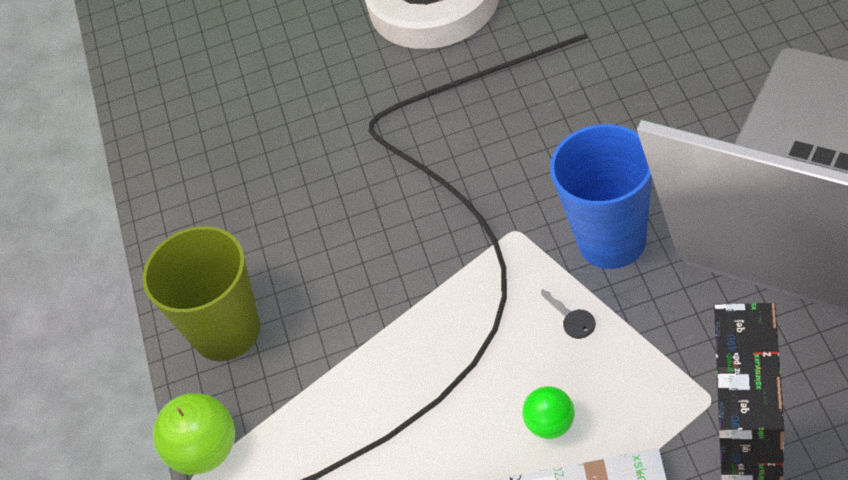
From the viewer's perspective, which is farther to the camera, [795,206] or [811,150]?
[811,150]

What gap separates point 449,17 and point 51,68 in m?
1.54

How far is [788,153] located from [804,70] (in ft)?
0.31

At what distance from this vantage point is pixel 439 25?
135.8cm

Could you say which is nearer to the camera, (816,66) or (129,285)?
(816,66)

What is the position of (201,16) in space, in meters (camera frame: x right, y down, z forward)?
(-0.222, -0.223, 1.471)

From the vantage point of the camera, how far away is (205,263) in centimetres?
121.0

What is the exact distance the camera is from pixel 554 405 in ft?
3.57

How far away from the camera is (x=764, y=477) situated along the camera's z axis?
3.114 ft

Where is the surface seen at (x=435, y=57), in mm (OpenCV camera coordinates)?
(11, -171, 1378)

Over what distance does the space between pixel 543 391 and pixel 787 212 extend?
0.23m

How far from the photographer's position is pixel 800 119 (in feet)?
4.07

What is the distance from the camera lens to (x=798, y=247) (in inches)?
41.69

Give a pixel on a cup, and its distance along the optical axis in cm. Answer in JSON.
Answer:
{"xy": [197, 282], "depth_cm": 122.1}

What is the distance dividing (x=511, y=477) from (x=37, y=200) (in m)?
1.63

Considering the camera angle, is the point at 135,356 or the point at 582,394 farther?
the point at 135,356

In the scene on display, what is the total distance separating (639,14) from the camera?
1.36 metres

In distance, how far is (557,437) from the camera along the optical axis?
3.624 ft
